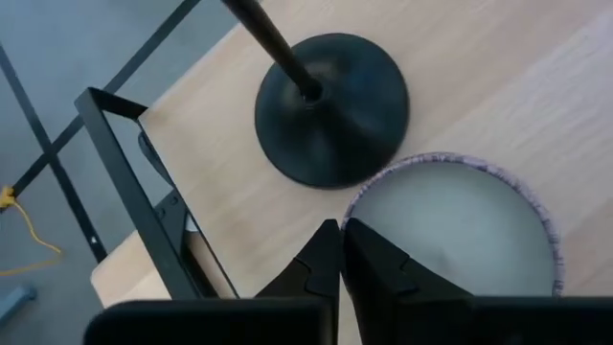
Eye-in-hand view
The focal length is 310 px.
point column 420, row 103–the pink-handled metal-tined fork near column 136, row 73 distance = pink-handled metal-tined fork not visible
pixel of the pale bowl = column 460, row 225
